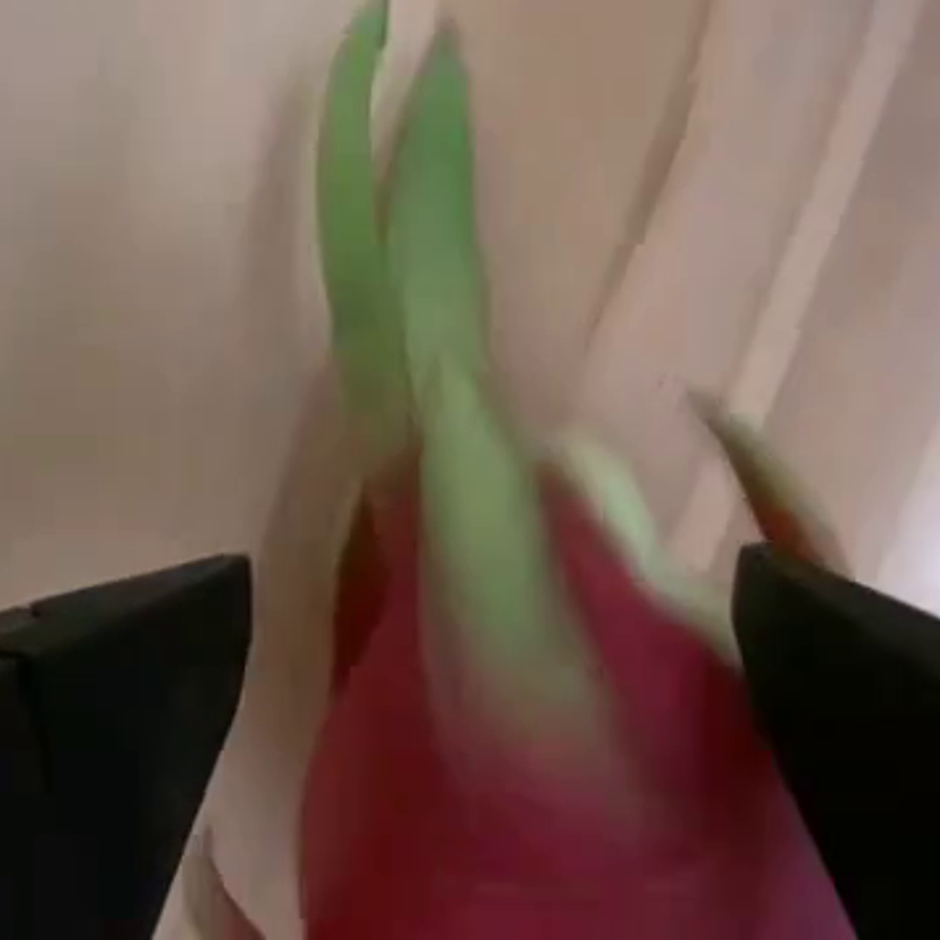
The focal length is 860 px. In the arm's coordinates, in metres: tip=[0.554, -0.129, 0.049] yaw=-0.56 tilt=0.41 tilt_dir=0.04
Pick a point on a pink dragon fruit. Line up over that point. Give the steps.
Pink dragon fruit: at (564, 704)
Going straight down, the gripper lands at: (362, 543)
Offset right in the picture ~ 0.011 m
Offset up in the picture ~ -0.012 m
Picture right, in the arm's axes = (cos(yaw), sin(yaw)) = (cos(-0.56), sin(-0.56)) = (0.847, -0.531)
Picture up, in the arm's axes = (-sin(yaw), cos(yaw)) = (0.531, 0.847)
Move = offset right * picture right + offset up * picture up = 0.011 * (0.847, -0.531) + (-0.012) * (0.531, 0.847) = (0.003, -0.016) m
New position = tip + move = (0.554, -0.129) + (0.003, -0.016) = (0.557, -0.145) m
Length of the move = sqrt(0.003**2 + (-0.016)**2) = 0.016 m
Lined up before the move (within 0.02 m)? 0.016 < 0.02, so yes
